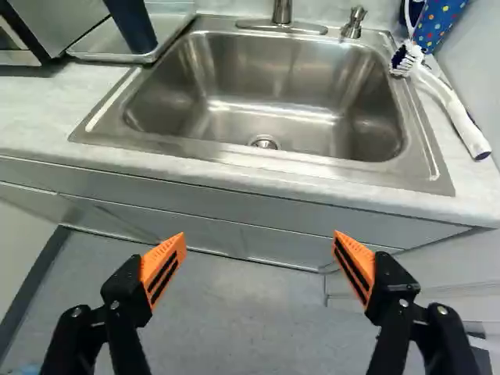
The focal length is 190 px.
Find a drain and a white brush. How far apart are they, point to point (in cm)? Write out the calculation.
Drain: pixel (261, 141), depth: about 57.3 cm
White brush: pixel (408, 58), depth: about 36.3 cm
Gap across the image: about 31.0 cm
Depth gap = 57.3 - 36.3 = 21.0 cm
Distance = sqrt(gap across the image^2 + depth gap^2) = sqrt(31.0^2 + 21.0^2) = 37.4 cm
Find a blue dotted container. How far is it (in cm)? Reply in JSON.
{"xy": [440, 15], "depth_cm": 37.4}
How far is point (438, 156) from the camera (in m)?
0.300
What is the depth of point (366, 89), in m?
0.495
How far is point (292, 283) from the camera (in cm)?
95.0
